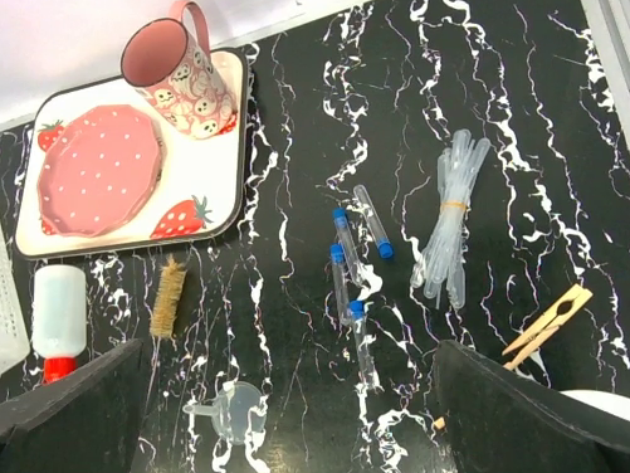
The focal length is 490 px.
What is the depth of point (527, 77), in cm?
50.4
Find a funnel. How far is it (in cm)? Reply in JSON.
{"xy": [229, 406], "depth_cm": 52.3}
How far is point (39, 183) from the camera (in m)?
0.685
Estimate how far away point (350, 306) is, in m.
0.499
